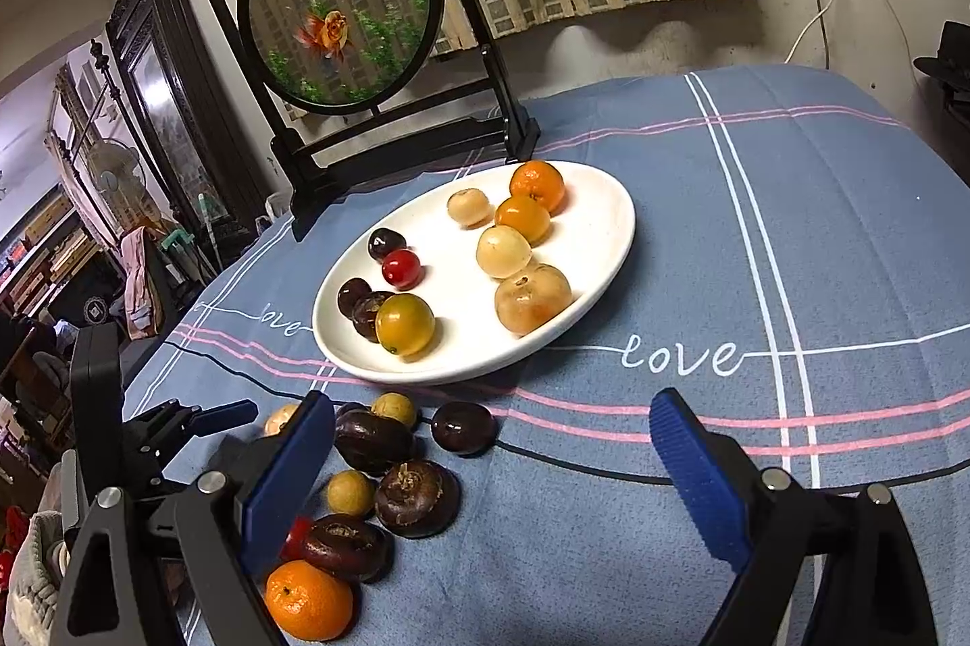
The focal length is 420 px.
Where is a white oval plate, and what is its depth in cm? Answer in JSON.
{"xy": [588, 243], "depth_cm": 29.5}
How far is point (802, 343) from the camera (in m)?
0.166
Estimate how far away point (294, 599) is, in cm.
12.7
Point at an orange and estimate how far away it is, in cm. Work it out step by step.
Location: (535, 179)
Edges: (515, 172), (564, 195)
Apparent span = √((564 − 515)² + (195 − 172)²) = 54 px
True span ≈ 4.5 cm
Distance from the camera = focal length × true span / apparent span = 420 × 4.5 / 54 = 35.0 cm
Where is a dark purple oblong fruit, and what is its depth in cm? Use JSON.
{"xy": [416, 501], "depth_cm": 17.0}
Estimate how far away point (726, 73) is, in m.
0.439
